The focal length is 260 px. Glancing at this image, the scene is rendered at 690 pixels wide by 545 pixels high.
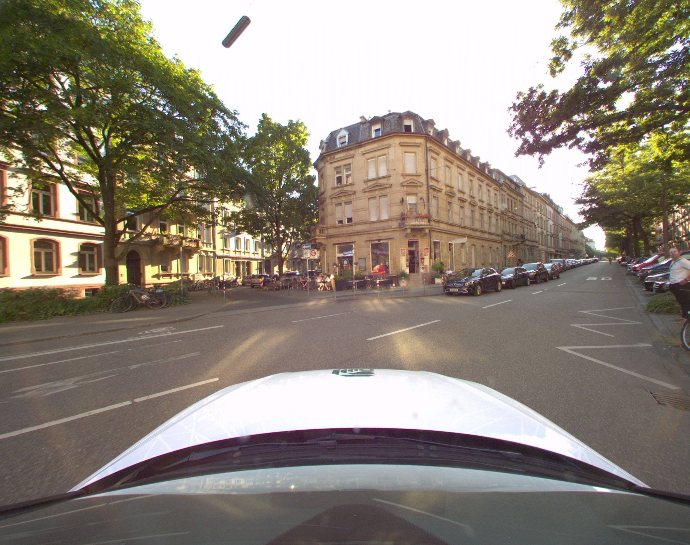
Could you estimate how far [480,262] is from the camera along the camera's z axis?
29.7m

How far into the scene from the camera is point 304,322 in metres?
8.13

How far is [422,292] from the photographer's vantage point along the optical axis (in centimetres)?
1600

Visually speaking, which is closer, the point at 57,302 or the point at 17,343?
the point at 17,343

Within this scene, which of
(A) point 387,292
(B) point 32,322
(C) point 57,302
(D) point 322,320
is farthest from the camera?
(A) point 387,292

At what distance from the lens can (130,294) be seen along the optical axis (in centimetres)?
1110

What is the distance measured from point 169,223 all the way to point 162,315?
20.4 meters

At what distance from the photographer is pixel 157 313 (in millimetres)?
10840

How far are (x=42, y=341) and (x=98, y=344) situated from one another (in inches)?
95.7

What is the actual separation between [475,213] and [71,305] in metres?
32.5

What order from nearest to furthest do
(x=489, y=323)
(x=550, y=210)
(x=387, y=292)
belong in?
(x=489, y=323), (x=387, y=292), (x=550, y=210)

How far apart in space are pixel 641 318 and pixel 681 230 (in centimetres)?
7353

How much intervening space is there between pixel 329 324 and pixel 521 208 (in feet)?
155

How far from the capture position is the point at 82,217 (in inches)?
846

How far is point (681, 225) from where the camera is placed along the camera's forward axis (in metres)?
51.3

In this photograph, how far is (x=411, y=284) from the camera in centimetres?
2086

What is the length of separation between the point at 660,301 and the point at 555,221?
248 feet

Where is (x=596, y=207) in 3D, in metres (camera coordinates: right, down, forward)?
(23.98, -6.11, 25.05)

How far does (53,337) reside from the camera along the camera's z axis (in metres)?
7.30

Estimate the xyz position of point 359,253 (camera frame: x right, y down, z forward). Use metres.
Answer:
(0.85, -1.54, 23.16)

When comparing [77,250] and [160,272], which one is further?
[160,272]

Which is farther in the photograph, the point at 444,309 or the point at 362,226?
the point at 362,226

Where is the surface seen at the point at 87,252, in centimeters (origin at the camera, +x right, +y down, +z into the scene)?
(-1998, -136, 1966)
